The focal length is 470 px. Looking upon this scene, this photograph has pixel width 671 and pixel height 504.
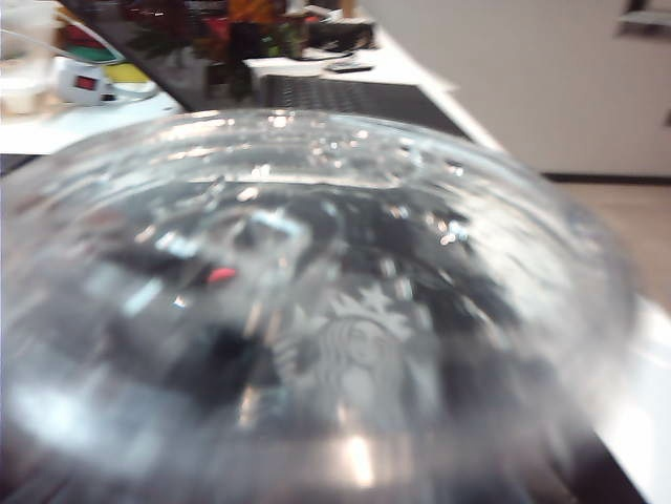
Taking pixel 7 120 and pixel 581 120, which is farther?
pixel 581 120

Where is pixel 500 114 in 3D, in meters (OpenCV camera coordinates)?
(0.631, -0.558, 1.931)

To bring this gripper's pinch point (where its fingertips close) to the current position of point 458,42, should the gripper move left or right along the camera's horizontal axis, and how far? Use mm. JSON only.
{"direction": "right", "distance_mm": 425}

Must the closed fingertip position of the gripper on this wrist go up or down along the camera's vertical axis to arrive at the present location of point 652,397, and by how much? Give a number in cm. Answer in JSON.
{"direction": "down", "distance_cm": 2.6}

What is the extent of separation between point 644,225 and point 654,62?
0.656m

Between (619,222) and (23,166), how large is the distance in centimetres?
219.3

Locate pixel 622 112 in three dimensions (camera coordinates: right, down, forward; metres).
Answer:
(1.173, -0.592, 2.020)

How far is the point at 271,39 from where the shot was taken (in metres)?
0.706

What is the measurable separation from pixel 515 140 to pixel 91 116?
1.840 meters

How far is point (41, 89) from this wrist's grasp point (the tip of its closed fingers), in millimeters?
510

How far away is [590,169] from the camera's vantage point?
215.0 centimetres

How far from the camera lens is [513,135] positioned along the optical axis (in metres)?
1.993

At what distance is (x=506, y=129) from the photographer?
6.471 ft

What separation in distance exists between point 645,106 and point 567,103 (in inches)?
14.36

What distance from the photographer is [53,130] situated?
44.0 cm

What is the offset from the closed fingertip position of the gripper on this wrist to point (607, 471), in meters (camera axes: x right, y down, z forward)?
(0.108, 0.044, 0.084)

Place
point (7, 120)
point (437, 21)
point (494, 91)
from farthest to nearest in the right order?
point (494, 91), point (437, 21), point (7, 120)

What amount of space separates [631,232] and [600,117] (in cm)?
50.1

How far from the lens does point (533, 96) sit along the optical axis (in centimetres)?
190.9

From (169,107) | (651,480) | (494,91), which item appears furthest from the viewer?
(494,91)

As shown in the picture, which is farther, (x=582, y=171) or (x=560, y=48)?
(x=582, y=171)

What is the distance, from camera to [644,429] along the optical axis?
19.7 centimetres

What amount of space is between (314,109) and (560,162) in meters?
1.893

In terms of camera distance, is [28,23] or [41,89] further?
[28,23]

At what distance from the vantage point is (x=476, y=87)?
1.851 m

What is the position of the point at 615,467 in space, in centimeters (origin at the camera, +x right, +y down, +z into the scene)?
(10.2, 8.1, 18.0)

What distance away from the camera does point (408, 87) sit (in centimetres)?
64.1
